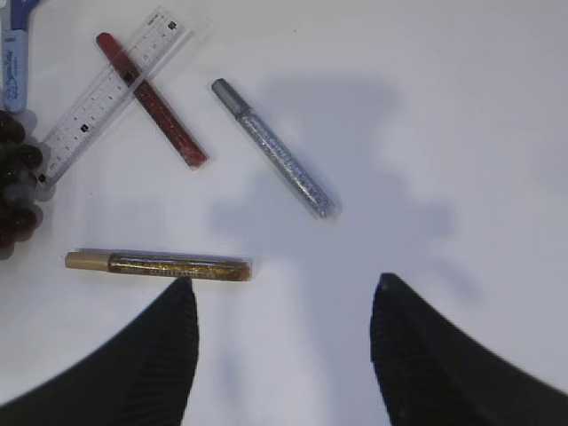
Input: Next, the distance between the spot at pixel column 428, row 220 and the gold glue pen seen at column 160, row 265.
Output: That's roughly 18.6 cm.
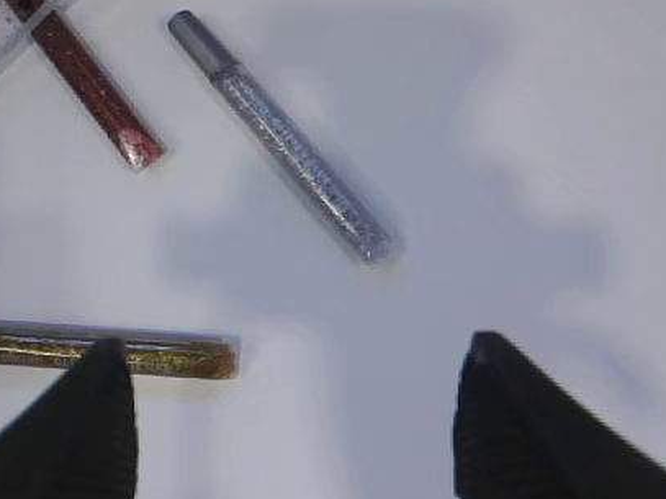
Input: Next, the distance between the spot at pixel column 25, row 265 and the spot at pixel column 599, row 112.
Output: That's roughly 23.4 cm.
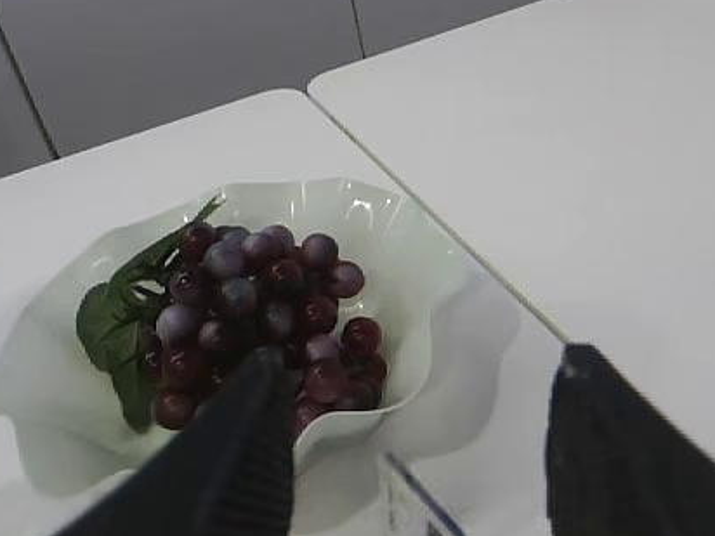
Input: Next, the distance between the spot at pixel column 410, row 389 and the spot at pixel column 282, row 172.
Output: That's roughly 29.9 cm.
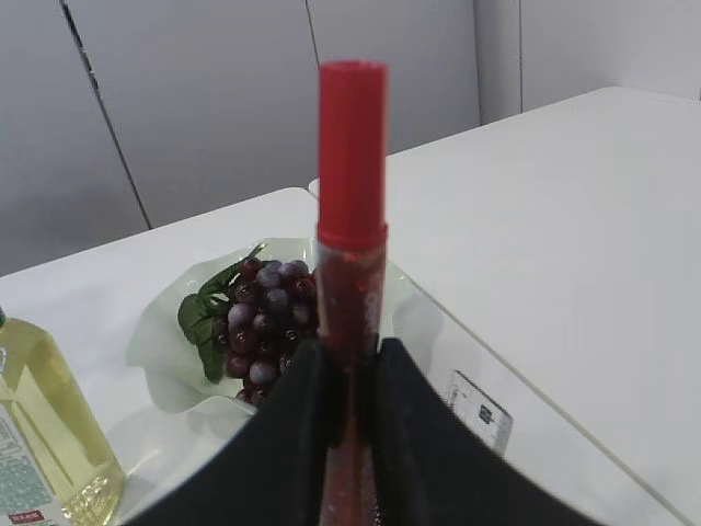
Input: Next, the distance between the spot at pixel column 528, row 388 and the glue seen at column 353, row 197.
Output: That's roughly 33.0 cm.
